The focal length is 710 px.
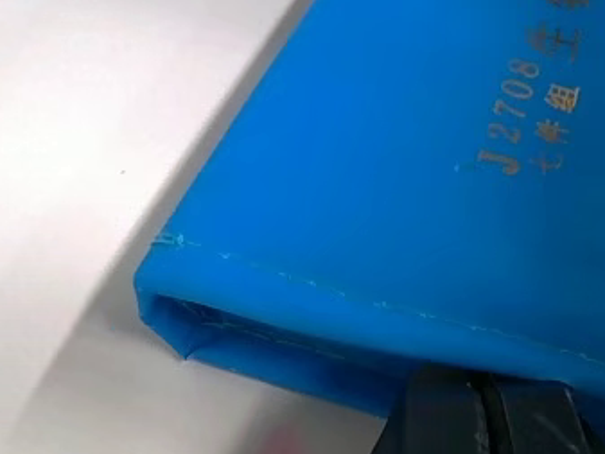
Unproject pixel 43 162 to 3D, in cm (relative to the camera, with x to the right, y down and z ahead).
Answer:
(-4.6, -1.1, 13.8)

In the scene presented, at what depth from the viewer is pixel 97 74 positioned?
0.15 metres

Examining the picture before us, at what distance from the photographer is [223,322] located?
108mm

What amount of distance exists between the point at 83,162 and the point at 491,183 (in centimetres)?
7.6

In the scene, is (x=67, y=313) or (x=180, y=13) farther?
(x=180, y=13)

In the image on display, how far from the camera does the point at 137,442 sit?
10.4 centimetres

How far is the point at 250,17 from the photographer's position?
0.16 metres

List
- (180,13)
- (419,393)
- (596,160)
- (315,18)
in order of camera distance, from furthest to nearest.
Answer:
(180,13) > (315,18) > (596,160) > (419,393)

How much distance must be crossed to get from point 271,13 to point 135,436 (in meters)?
0.10

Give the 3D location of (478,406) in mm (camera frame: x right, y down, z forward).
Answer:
(19, 20, 75)

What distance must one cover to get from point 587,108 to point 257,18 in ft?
0.26

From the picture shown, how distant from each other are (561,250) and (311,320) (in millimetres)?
35

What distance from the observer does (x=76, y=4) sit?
0.551ft

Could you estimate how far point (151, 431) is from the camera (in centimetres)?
10.5

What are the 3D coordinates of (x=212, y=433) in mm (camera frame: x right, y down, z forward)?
(-13, 30, 104)

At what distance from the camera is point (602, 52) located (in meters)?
0.12

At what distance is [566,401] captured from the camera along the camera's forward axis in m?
0.07

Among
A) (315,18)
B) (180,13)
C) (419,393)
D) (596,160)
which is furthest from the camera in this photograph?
(180,13)

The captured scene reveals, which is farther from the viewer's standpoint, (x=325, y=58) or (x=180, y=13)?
(x=180, y=13)

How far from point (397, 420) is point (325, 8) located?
3.24 inches

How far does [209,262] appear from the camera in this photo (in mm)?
97

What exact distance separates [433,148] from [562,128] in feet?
0.07

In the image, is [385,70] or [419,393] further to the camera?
[385,70]
